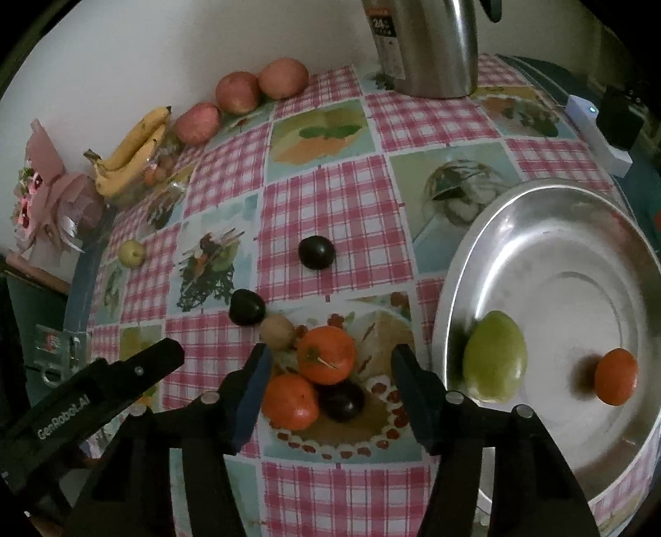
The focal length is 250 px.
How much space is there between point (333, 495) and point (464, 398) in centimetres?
12.9

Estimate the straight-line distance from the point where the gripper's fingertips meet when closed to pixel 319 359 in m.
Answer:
0.009

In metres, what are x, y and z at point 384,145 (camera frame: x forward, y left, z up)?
(0.207, -0.052, 0.129)

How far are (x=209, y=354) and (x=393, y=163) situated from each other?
23.0 cm

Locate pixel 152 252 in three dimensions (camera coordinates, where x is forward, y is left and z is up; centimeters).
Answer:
(27.9, 23.8, 4.3)

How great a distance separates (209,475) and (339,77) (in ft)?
1.400

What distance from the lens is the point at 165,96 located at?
290 millimetres

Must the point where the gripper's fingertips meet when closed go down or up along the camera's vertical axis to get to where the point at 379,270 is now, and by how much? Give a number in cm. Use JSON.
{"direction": "up", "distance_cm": 4.6}

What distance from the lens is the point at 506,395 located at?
0.097m

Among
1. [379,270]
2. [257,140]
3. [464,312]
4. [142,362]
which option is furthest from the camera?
[257,140]

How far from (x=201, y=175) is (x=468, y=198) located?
31.7 cm

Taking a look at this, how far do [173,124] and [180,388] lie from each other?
44.1 centimetres

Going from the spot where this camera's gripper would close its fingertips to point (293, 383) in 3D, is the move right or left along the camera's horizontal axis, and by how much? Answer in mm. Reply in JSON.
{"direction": "left", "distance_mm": 22}

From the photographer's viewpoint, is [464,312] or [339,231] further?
[339,231]

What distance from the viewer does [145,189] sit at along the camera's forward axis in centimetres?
35.4

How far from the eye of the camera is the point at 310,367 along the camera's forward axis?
13.8 centimetres

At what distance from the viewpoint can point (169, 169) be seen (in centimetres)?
33.9

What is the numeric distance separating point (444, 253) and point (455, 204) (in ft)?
0.142

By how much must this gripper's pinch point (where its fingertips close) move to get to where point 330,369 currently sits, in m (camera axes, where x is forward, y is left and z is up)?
(0.005, 0.001, -0.011)

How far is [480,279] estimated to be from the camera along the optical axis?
0.138 meters

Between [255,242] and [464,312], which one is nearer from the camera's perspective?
[464,312]

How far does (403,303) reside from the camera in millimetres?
161

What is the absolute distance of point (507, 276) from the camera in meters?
0.139

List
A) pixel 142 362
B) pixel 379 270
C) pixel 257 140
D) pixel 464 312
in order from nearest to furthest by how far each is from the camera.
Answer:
1. pixel 142 362
2. pixel 464 312
3. pixel 379 270
4. pixel 257 140

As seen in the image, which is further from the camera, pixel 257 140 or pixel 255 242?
pixel 257 140

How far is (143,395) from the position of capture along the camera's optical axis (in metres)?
0.210

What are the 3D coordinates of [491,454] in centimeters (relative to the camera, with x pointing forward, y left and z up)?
(10.4, -9.8, -10.3)
